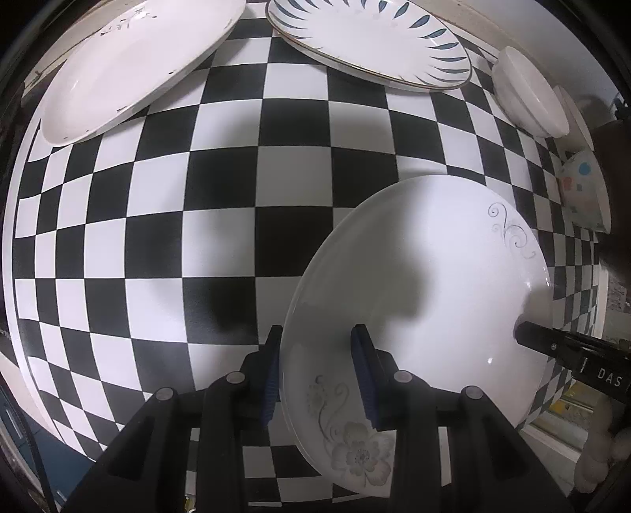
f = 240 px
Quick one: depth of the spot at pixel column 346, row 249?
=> About 12.2 cm
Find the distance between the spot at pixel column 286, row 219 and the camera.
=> About 14.8 cm
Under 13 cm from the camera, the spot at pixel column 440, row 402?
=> Yep
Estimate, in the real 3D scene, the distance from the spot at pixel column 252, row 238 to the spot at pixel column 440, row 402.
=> About 13.1 cm
